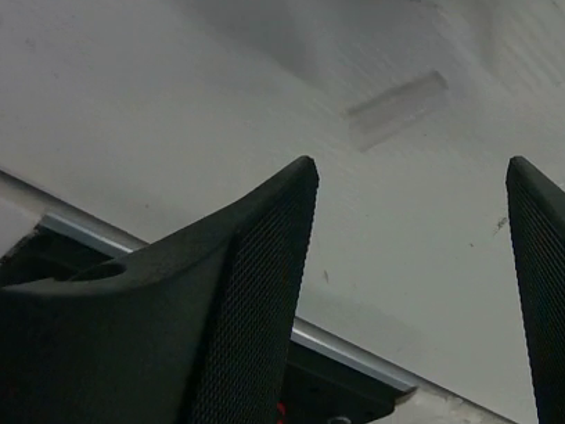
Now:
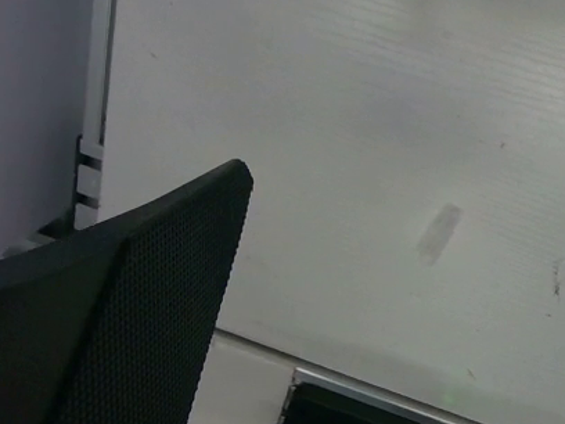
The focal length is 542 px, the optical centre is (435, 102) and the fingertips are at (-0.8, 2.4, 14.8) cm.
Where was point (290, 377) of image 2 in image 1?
[33, 225]
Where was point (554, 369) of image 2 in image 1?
[435, 294]
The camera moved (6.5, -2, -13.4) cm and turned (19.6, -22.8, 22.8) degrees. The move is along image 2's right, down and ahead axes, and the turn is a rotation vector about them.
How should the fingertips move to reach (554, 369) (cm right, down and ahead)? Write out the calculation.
In image 1: (435, 294)
Lens distortion: small
With the camera's turn undone = (435, 294) rotated by (-19.6, 22.8, -22.8) degrees = (840, 511)
Parallax in x = 840 - 554 = 286 px
Pixels from centre = 840 - 435 = 405 px
Depth = (focal length * move right - pixels from centre * move ahead) / parallax = (542 * 6.5 - 405 * (-13.4)) / 286 = (3523 - (-5427)) / 286 = 8950 / 286 = 31.3 cm
Right of the camera: about 7.0 cm
Down from the camera: about 15.6 cm
Offset = (right, down, depth) - fingertips = (7.0, 15.6, 31.3) - (-0.8, 2.4, 14.8) = (7.8, 13.2, 16.5) cm
Would closing now pinch that exact spot? no
